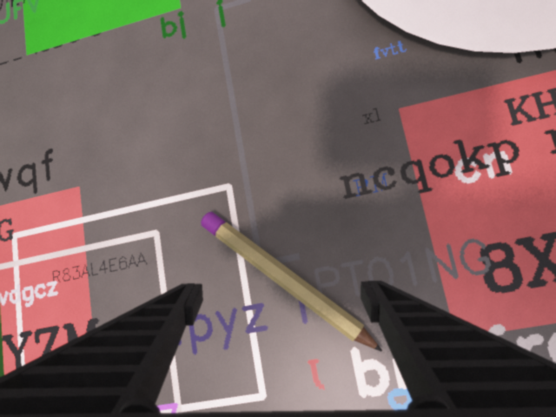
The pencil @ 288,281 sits 8 inches from the camera.
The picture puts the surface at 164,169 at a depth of 9 inches.
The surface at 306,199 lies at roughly 8 inches from the camera.
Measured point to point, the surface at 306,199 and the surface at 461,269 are 3 inches apart.
